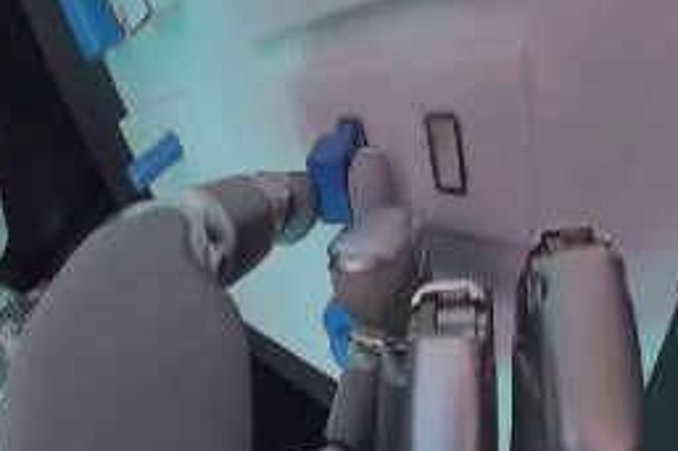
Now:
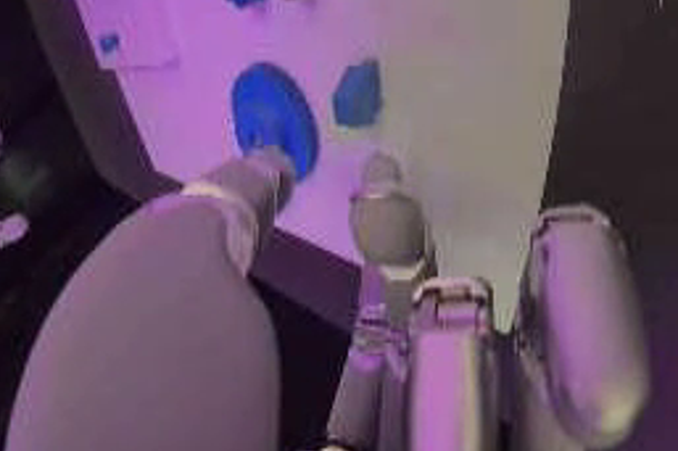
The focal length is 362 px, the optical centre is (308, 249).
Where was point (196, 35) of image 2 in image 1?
[282, 250]
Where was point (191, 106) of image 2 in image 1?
[273, 292]
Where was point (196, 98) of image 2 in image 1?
[280, 290]
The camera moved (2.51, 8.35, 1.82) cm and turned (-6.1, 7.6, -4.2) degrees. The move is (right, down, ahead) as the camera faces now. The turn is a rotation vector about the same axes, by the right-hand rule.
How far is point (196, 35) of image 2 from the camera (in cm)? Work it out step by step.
In image 1: (282, 250)
Lens distortion: too large to triangulate
Depth ≈ 21.1 cm
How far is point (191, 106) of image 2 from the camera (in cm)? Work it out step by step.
In image 1: (273, 292)
Lens distortion: too large to triangulate
Depth ≈ 26.8 cm
